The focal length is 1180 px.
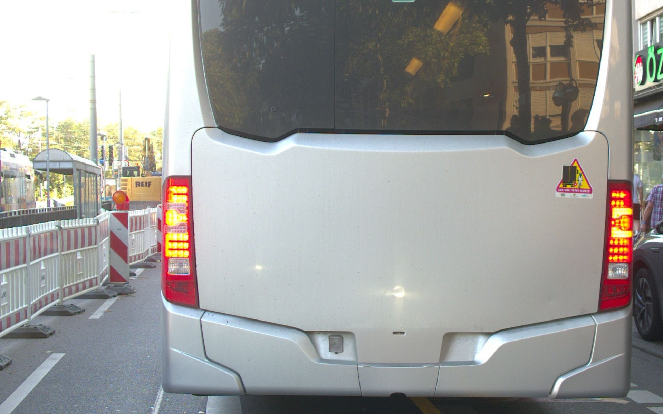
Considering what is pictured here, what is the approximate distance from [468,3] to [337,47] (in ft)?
2.31

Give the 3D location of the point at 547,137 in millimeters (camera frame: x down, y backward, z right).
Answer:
(-332, -6059, 1119)

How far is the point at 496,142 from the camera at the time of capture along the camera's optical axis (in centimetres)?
615

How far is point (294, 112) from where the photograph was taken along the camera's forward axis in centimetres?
605

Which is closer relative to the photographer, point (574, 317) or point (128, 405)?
point (574, 317)

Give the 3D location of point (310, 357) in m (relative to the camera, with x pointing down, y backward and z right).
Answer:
(0.79, -6.10, -0.09)

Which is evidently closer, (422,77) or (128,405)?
(422,77)

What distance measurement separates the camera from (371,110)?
6071 millimetres

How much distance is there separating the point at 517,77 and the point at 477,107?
0.82ft

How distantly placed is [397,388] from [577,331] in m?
0.97

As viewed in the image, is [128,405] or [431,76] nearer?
[431,76]

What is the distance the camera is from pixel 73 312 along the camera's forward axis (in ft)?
45.9

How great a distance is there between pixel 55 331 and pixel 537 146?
7.19 metres

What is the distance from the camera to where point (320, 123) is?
238 inches

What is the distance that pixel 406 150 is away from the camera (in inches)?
238

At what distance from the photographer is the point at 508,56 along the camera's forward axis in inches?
239

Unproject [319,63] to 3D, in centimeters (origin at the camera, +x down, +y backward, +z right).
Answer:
(-70, -604, -5)

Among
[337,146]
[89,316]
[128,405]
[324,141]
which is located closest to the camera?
[337,146]

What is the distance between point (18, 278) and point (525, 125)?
656cm

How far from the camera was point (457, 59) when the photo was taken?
6.06 m

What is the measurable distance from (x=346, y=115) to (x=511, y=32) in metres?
0.94

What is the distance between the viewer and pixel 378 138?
6067 millimetres

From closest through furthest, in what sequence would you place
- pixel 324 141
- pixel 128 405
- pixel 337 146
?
pixel 337 146 → pixel 324 141 → pixel 128 405
